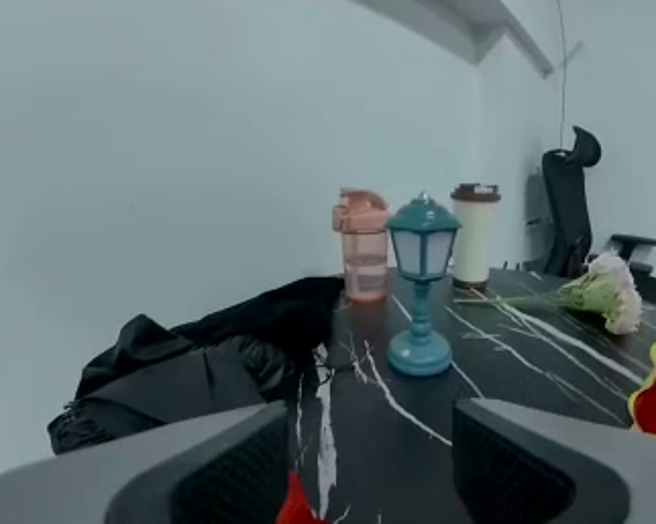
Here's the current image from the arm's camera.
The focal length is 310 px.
Q1. How far into the scene is the black cloth near (x=192, y=359), counting from the camera?
Options: 23.8 centimetres | 11.1 centimetres
A1. 23.8 centimetres

Q2. Estimate, in the real 3D scene, the distance from the pink bottle near (x=361, y=245) to the teal lantern near (x=422, y=284).
Options: 25.2 centimetres | 35.4 centimetres | 17.9 centimetres | 12.7 centimetres
A2. 17.9 centimetres

Q3. At what distance from the camera does the pink bottle near (x=361, y=245) appear?
Options: 89.1 centimetres | 167.5 centimetres | 47.4 centimetres
A3. 47.4 centimetres

Q4. What's the 3D distance the black cloth near (x=192, y=359) to the spot at pixel (x=208, y=137)?
Options: 55.6 centimetres | 35.4 centimetres | 87.5 centimetres | 22.5 centimetres
A4. 35.4 centimetres

Q5. How far away from the viewer does the spot at pixel (x=418, y=51) sit?
Options: 36.4 centimetres | 141.8 centimetres | 71.9 centimetres
A5. 71.9 centimetres

Q6. camera to the teal lantern near (x=422, y=284) distance pls
Options: 11.6 centimetres | 30.8 centimetres | 18.9 centimetres
A6. 30.8 centimetres

Q7. What distance separates the spot at pixel (x=591, y=312) from the camera?
Options: 8.4 centimetres | 37.5 centimetres | 17.7 centimetres
A7. 37.5 centimetres

